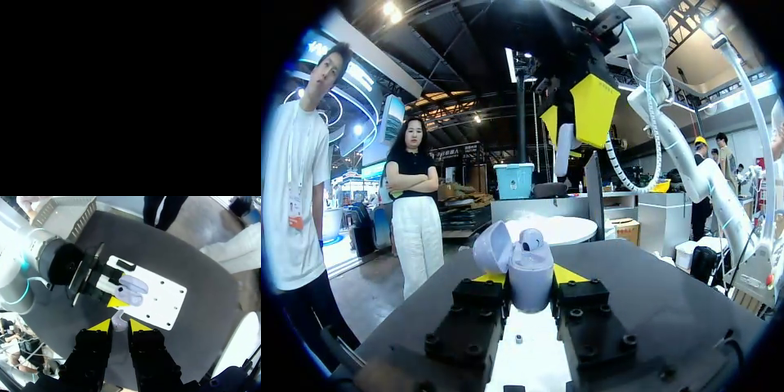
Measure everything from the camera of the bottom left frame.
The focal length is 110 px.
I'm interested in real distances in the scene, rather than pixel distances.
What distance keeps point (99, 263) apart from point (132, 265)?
0.593 ft

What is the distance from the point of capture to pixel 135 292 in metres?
0.173

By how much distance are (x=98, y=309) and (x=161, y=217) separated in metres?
0.942

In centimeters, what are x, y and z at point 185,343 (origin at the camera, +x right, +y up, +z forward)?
(21.0, -19.4, 34.4)

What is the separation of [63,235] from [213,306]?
0.714 metres

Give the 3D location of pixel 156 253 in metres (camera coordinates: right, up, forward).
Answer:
(0.095, 0.140, 0.354)

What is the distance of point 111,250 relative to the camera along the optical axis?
35.5 cm

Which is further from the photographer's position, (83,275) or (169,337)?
(169,337)

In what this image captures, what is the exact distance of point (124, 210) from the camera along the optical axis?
1.059 m

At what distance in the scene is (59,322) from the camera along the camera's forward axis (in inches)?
13.83

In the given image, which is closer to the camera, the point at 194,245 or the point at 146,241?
the point at 146,241

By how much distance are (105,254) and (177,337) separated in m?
0.395

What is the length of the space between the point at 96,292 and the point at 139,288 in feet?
0.251

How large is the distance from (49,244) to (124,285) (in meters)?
0.136

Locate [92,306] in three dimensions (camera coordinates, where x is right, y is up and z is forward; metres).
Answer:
(-0.129, -0.046, 0.352)

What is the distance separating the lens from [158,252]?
35.4cm

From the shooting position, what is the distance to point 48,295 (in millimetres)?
352

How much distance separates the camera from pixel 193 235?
1.057 m

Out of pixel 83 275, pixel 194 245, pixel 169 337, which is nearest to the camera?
pixel 83 275

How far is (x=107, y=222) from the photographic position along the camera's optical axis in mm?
357

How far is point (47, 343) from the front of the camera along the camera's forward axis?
34.7 cm

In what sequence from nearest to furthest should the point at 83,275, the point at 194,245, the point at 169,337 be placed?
the point at 83,275, the point at 169,337, the point at 194,245

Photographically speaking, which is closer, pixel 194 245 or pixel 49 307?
pixel 49 307
